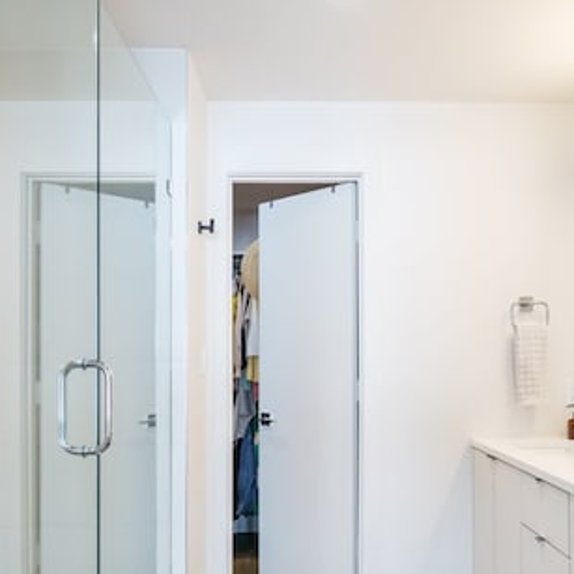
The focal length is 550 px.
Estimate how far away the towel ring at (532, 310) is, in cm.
255.4
